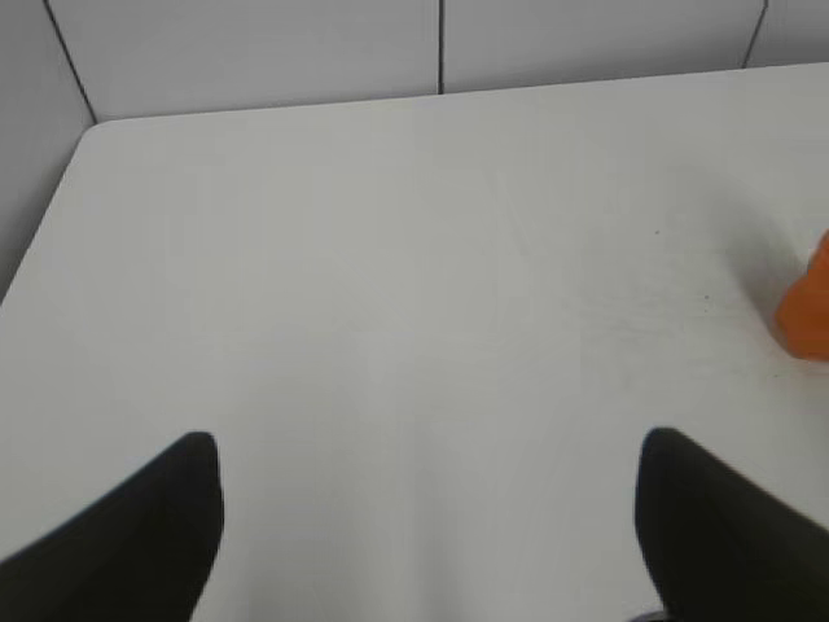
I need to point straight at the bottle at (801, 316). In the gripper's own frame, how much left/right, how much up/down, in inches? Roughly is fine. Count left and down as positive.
-10, 3

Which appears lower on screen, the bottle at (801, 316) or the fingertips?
the fingertips

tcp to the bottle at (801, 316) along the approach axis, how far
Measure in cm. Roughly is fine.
28

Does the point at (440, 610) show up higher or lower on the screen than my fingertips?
lower

